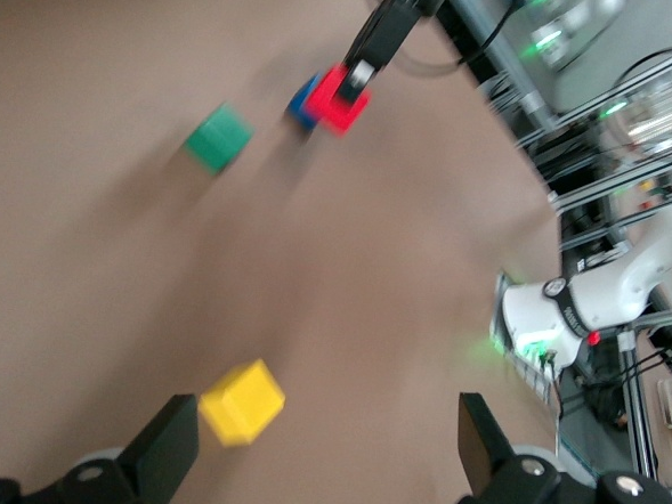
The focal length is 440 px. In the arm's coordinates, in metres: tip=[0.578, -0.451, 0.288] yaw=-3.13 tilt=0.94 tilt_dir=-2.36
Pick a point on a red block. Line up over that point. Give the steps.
Red block: at (334, 111)
Where the gripper would land: (88, 448)
Error right in the image ≈ 0.127 m
Error up in the image ≈ 0.342 m
Image right, in the arm's axes = (cos(yaw), sin(yaw)) = (cos(-3.13), sin(-3.13)) = (-1.000, -0.012)
Image up, in the arm's axes = (-sin(yaw), cos(yaw)) = (0.012, -1.000)
Move = error right × image right + error up × image up = 0.127 × (-1.000, -0.012) + 0.342 × (0.012, -1.000) = (-0.123, -0.344) m
New position = tip + move = (0.578, -0.451) + (-0.123, -0.344) = (0.455, -0.795) m
Length of the move = √((-0.123)² + (-0.344)²) = 0.365 m
Lined up before the move (within 0.02 m)? 0.365 ≥ 0.02, so no
